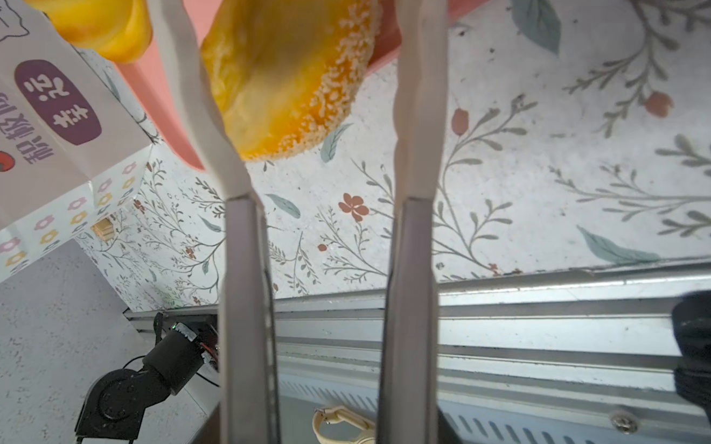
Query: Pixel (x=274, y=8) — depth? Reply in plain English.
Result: I'd say 9.9 cm.
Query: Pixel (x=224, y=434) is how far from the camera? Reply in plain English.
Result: Its depth is about 6.5 cm.
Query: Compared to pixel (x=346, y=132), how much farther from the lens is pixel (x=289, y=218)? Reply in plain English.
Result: Estimated 6.4 cm.
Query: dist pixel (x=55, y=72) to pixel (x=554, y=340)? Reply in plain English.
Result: That's roughly 37.5 cm.
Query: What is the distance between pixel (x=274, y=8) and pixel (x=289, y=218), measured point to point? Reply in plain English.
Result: ~16.0 cm
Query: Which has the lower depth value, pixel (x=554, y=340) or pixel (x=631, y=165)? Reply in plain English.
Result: Going with pixel (x=631, y=165).
